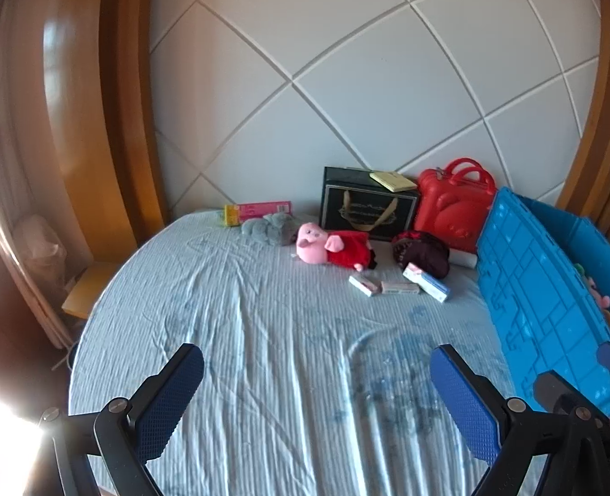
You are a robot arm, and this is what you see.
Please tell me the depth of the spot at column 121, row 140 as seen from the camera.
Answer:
I'd estimate 0.699m.
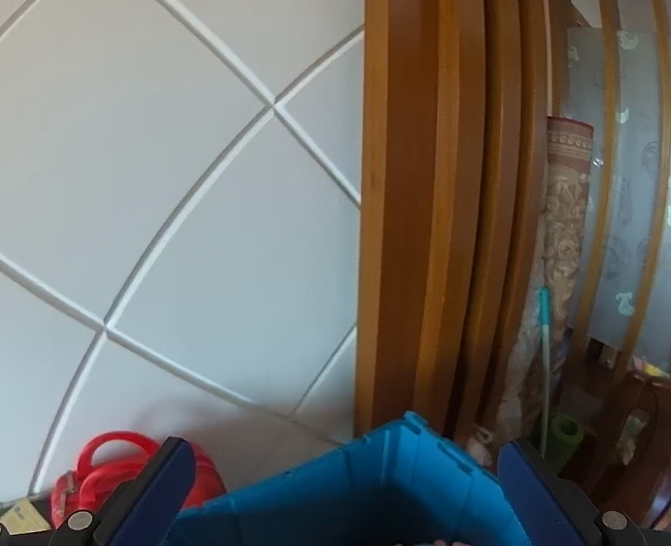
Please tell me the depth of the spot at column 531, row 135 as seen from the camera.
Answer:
I'd estimate 0.728m.
